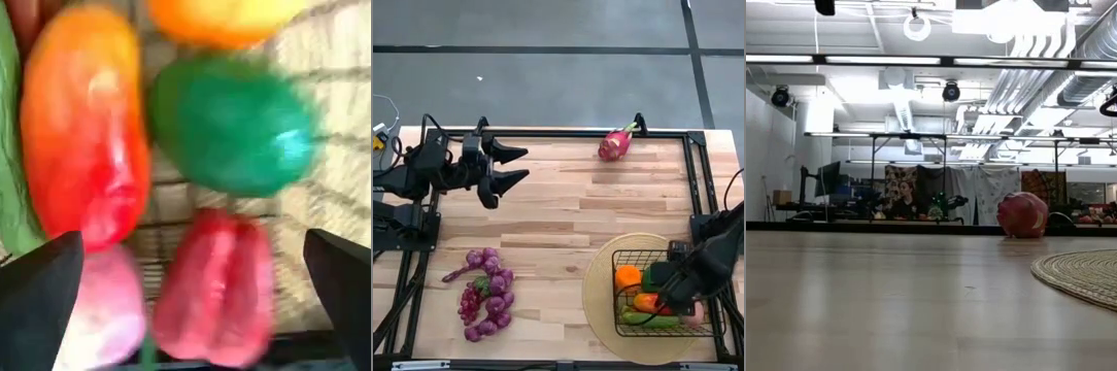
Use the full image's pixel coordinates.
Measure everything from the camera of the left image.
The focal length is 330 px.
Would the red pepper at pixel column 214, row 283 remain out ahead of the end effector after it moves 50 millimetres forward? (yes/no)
yes
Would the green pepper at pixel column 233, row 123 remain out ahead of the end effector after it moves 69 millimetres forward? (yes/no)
no
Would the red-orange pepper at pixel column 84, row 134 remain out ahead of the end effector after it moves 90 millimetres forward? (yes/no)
no
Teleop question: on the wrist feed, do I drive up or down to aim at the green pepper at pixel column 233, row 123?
up
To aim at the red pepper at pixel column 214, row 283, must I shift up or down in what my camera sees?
down
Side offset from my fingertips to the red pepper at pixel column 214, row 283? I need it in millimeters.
16 millimetres right
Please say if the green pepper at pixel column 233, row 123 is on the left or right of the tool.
right
